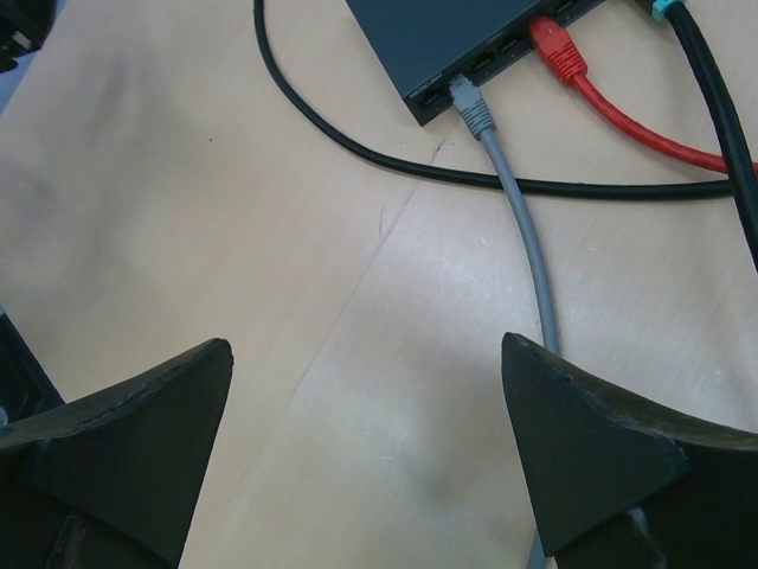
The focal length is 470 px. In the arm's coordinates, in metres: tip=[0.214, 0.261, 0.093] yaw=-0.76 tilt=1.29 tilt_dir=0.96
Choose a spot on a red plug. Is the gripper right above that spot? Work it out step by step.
Red plug: pixel (557, 45)
Going straight down, the gripper lands at: (442, 383)
Error right in the image ≈ 0.073 m
Error up in the image ≈ 0.141 m
Image right, in the arm's axes = (cos(yaw), sin(yaw)) = (cos(-0.76), sin(-0.76)) = (0.725, -0.689)
Image up, in the arm's axes = (-sin(yaw), cos(yaw)) = (0.689, 0.725)
Move = error right * image right + error up * image up = 0.073 * (0.725, -0.689) + 0.141 * (0.689, 0.725) = (0.150, 0.052) m
Goal = tip + move = (0.214, 0.261) + (0.150, 0.052) = (0.364, 0.313) m
Length of the move = sqrt(0.150^2 + 0.052^2) = 0.159 m
Lined up (within 0.02 m)? 0.159 >= 0.02, so no
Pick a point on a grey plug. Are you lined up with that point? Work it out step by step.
Grey plug: pixel (470, 101)
Going straight down, the gripper lands at: (442, 383)
Error right in the image ≈ 0.031 m
Error up in the image ≈ 0.127 m
Image right, in the arm's axes = (cos(yaw), sin(yaw)) = (cos(-0.76), sin(-0.76)) = (0.725, -0.689)
Image up, in the arm's axes = (-sin(yaw), cos(yaw)) = (0.689, 0.725)
Move = error right * image right + error up * image up = 0.031 * (0.725, -0.689) + 0.127 * (0.689, 0.725) = (0.110, 0.071) m
Goal = tip + move = (0.214, 0.261) + (0.110, 0.071) = (0.324, 0.332) m
Length of the move = sqrt(0.110^2 + 0.071^2) = 0.131 m
Lined up (within 0.02 m)? 0.131 >= 0.02, so no
